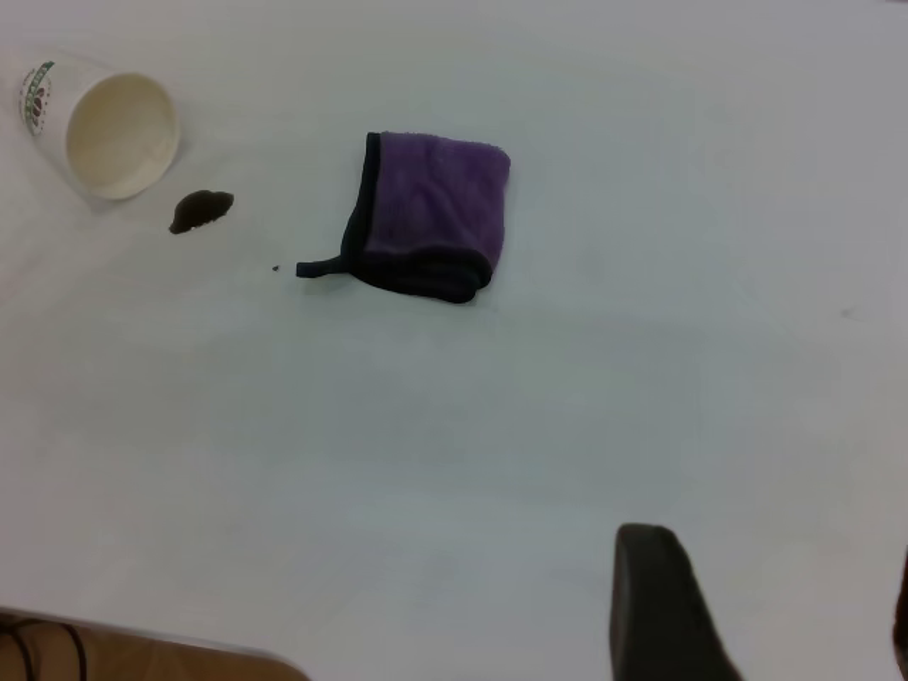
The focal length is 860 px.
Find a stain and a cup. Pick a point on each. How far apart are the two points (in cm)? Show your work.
Stain: at (203, 206), depth ≈ 61.3 cm
Cup: at (105, 126), depth ≈ 61.0 cm
Gap across the image ≈ 8.6 cm
Depth gap = 61.3 − 61.0 = 0.3 cm
Distance = √(gap across the image² + depth gap²) = √(8.6² + 0.3²) = 8.6 cm
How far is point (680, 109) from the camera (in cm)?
64.9
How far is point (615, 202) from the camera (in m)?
0.606
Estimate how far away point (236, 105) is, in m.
0.662
